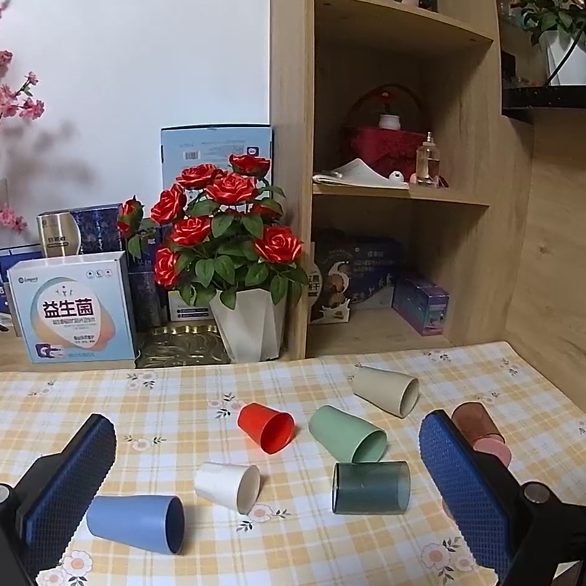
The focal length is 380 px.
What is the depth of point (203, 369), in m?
0.725
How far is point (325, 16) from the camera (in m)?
0.581
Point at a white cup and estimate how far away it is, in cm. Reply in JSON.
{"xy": [225, 484], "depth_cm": 40.0}
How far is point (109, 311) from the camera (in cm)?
74.5
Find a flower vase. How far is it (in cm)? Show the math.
Position in the image: (252, 328)
Edge pixels: (218, 328), (283, 323)
Apparent size = sqrt((283 - 218)^2 + (328 - 323)^2) = 65 px
Physical size ≈ 12.9 cm
Depth = focal length * physical size / apparent size = 380 * 12.9 / 65 = 75.4 cm
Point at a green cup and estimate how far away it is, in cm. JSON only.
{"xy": [351, 440], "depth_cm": 46.0}
